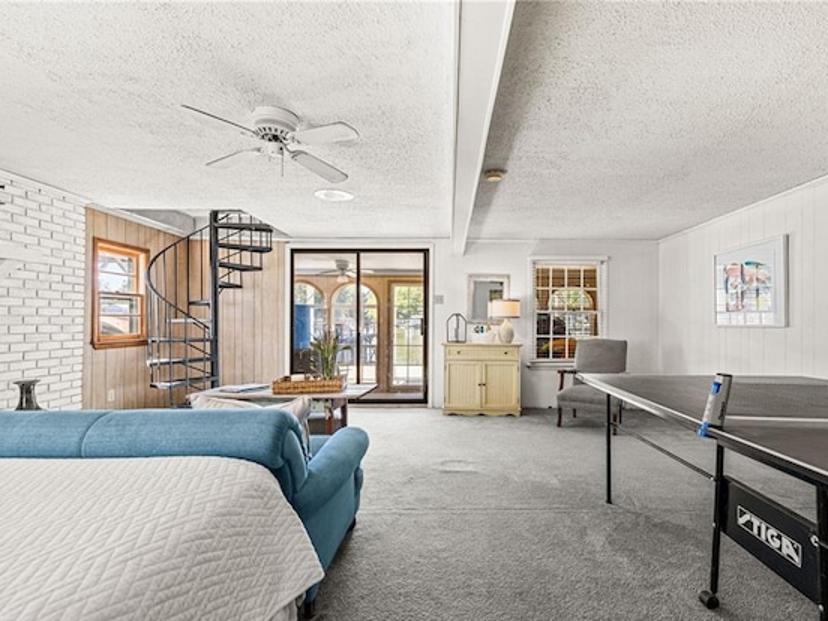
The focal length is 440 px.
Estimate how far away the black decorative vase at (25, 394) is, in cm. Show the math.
Edges: (27, 379), (27, 411)
True size ~ 18.1 cm
Size in pixels = 411 - 379 = 32 px
Distance = focal length * true size / size in pixels = 440 * 18.1 / 32 = 248.9 cm
